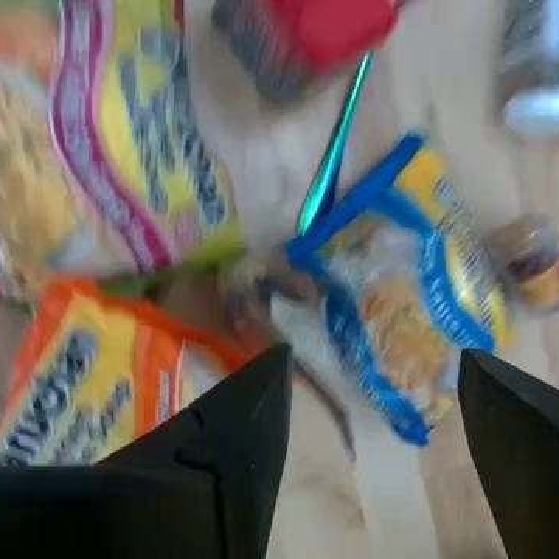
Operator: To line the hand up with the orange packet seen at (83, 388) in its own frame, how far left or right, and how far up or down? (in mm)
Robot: Go 116mm left and 61mm down.
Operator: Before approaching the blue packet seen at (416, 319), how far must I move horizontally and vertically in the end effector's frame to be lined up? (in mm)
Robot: It's 32mm right and 51mm down in the gripper's frame.
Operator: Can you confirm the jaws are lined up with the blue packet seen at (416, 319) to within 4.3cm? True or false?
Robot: False
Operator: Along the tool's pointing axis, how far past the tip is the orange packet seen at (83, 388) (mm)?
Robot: 86mm.
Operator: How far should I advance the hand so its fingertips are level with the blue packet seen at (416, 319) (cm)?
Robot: Estimated 14cm.
